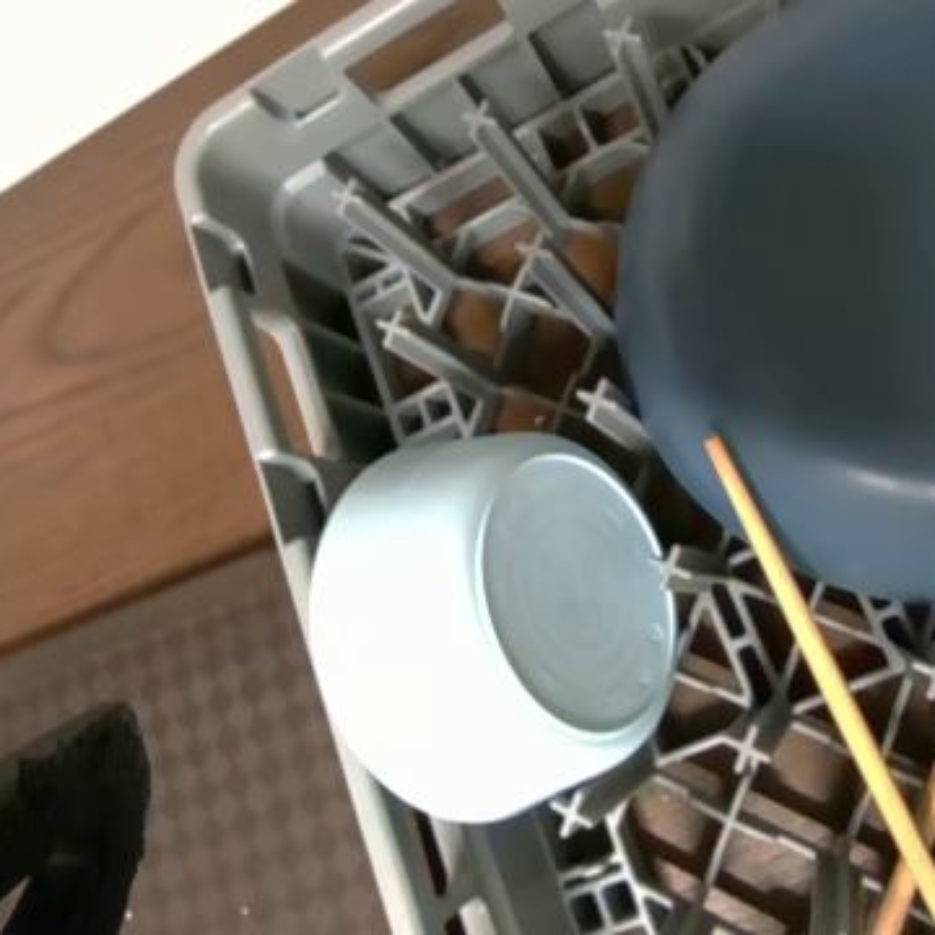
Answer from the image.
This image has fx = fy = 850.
Prompt: Along the direction of approach, how far does the grey rack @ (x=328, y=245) lie ahead of the tips? Round it.
Response: 30 centimetres.

Prompt: Before grasping the grey rack, should you move the gripper right?
Response: No.

